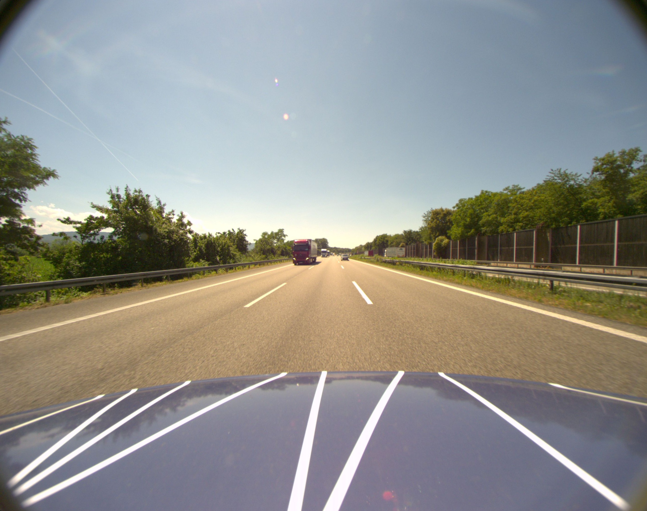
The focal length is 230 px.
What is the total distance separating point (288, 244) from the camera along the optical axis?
253 feet

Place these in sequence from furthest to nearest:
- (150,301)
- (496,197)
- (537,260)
(496,197), (537,260), (150,301)

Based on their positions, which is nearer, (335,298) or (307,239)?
(335,298)

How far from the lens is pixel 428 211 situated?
222 ft

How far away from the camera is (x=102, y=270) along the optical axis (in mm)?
12809

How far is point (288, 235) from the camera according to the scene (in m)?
73.5

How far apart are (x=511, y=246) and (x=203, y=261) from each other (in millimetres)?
44090

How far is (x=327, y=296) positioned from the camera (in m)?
8.90

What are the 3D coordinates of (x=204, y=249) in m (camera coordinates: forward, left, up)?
(24.68, 13.04, 0.96)

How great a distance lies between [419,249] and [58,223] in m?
78.0

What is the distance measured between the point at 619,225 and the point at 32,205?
42.4 metres

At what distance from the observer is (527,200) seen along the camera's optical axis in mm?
34920

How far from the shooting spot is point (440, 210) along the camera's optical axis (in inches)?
2460

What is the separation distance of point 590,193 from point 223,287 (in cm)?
4147

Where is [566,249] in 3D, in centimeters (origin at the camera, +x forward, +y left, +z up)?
(2781, -2958, 106)

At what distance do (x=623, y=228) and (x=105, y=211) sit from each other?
4307 centimetres

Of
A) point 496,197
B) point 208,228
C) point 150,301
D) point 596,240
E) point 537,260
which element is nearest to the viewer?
point 150,301

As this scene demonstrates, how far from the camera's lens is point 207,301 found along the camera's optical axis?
841 centimetres

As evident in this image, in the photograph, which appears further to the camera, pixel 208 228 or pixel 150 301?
pixel 208 228

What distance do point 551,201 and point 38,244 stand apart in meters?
51.8

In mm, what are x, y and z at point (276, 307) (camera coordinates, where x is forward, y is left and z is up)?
(7341, 1562, -1587)

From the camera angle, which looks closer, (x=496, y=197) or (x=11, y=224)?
(x=11, y=224)

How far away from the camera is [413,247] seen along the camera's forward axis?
79.1 metres
